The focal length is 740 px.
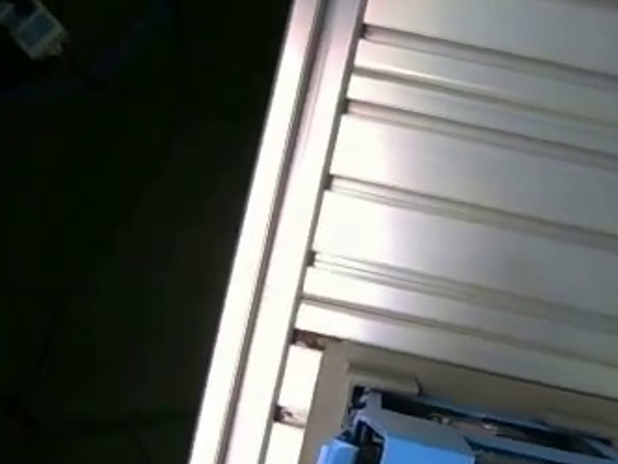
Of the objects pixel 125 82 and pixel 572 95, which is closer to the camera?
pixel 572 95

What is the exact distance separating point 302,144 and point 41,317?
0.976m

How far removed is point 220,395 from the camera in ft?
1.212

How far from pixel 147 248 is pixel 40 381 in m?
0.280

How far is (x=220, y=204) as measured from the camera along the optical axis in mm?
1222

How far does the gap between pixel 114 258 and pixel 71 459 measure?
336 millimetres

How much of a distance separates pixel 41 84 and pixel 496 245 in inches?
42.50

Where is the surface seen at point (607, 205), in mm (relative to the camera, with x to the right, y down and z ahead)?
(149, -13, 357)

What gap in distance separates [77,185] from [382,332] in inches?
38.74

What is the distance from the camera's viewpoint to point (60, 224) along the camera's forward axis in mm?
1244

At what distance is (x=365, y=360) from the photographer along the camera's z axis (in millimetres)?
358

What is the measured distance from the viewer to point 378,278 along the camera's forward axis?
1.205 feet

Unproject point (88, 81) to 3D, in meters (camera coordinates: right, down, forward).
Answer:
(-0.363, -0.249, 1.259)

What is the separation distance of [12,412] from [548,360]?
109.0cm

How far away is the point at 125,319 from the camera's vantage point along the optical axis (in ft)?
4.008

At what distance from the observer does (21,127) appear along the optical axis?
4.142 ft

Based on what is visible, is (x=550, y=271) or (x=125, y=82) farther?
(x=125, y=82)

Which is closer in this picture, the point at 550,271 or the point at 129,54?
the point at 550,271

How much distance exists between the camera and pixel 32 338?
123.4 cm

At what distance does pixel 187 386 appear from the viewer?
3.948 feet

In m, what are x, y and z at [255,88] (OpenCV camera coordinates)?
(-0.085, -0.235, 1.234)
